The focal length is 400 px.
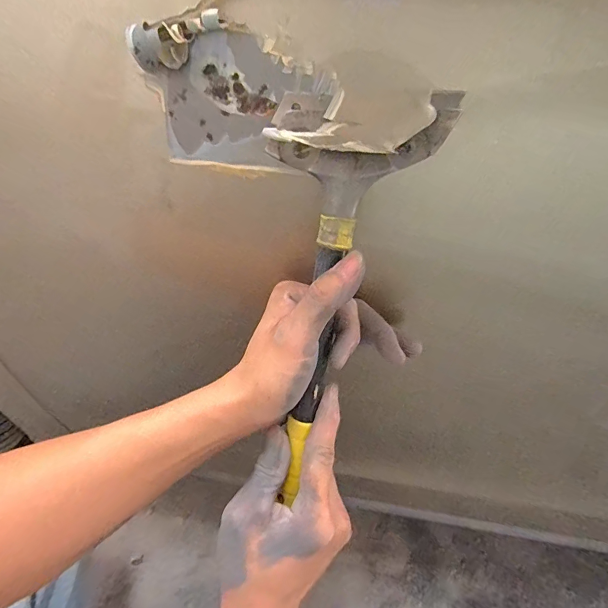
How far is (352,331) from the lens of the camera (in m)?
0.26

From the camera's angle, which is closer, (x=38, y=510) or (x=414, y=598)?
(x=38, y=510)

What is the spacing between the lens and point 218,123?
0.24 metres

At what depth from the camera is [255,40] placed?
216mm

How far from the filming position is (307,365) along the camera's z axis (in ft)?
0.77

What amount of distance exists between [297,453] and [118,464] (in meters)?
0.11

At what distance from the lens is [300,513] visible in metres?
0.25

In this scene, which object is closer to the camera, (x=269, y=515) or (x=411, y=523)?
(x=269, y=515)

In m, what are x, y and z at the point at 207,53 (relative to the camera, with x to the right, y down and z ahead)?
(-0.055, -0.142, 0.224)

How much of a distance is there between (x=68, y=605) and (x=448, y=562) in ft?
2.11

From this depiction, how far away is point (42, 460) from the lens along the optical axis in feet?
0.78

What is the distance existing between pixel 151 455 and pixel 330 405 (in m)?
0.12

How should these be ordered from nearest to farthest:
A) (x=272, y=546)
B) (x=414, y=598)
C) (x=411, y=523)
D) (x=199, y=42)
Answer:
1. (x=199, y=42)
2. (x=272, y=546)
3. (x=414, y=598)
4. (x=411, y=523)

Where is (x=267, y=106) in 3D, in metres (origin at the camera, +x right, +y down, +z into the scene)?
(-0.021, -0.117, 0.233)

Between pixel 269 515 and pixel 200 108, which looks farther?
pixel 269 515

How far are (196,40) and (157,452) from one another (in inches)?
9.69

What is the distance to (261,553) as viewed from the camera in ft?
0.81

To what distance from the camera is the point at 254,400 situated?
0.813 feet

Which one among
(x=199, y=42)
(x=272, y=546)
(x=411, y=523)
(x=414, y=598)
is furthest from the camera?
(x=411, y=523)

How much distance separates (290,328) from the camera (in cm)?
23.3

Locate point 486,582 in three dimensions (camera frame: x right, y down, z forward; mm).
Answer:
(344, 524, 744)

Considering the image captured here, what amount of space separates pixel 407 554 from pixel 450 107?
807mm

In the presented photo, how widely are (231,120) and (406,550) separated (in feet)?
2.69
